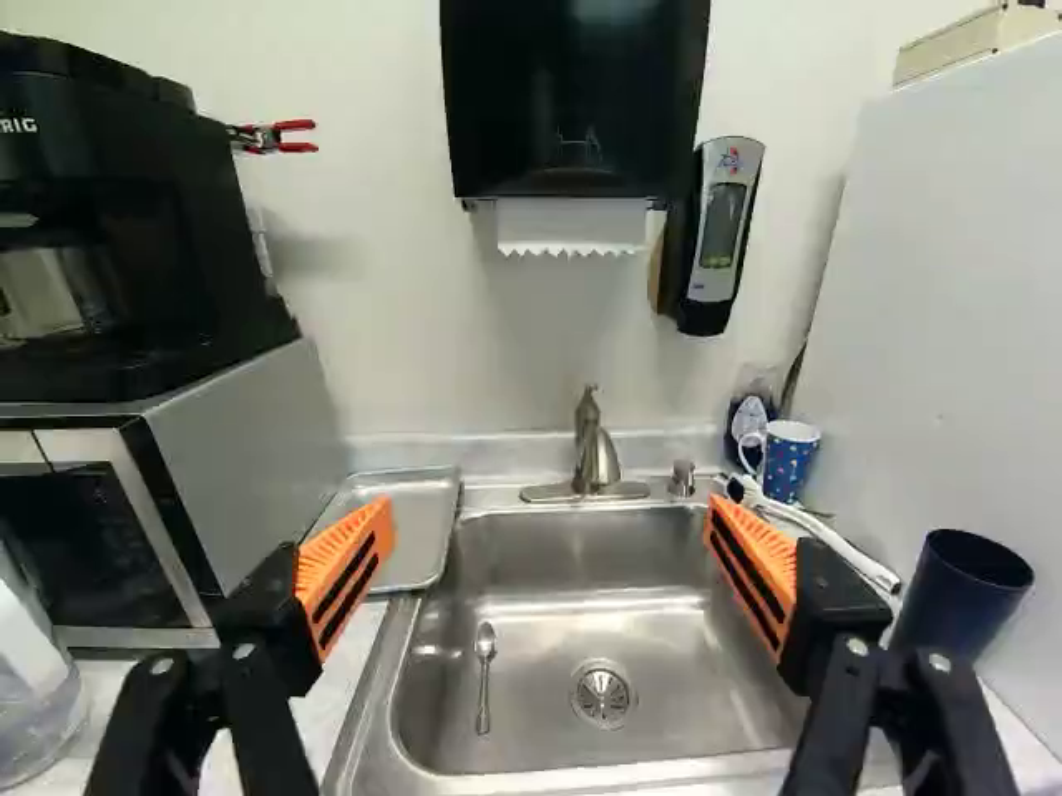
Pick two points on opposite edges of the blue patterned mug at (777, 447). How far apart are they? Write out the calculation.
Actual size ≈ 13.3 cm
Edge pixels: (762, 485), (789, 419)
Apparent size = √((789 - 762)² + (485 - 419)²) = 71 px
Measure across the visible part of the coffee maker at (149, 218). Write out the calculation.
Actual size ≈ 33.0 cm
Edge pixels: (149, 75), (149, 395)
Apparent size = 395 - 75 = 320 px
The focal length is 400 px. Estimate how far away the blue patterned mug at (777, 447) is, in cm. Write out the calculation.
Depth = focal length · actual size / apparent size = 400 · 13.3 / 71 = 74.9 cm
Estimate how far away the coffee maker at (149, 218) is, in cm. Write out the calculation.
Depth = focal length · actual size / apparent size = 400 · 33.0 / 320 = 41.2 cm
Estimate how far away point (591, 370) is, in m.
0.808
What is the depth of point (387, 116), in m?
0.618
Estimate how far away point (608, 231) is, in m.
0.532
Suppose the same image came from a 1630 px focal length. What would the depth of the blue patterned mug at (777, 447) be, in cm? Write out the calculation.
Depth = focal length · actual size / apparent size = 1630 · 13.3 / 71 = 305.3 cm
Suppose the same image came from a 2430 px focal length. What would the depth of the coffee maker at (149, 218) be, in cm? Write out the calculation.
Depth = focal length · actual size / apparent size = 2430 · 33.0 / 320 = 250.6 cm
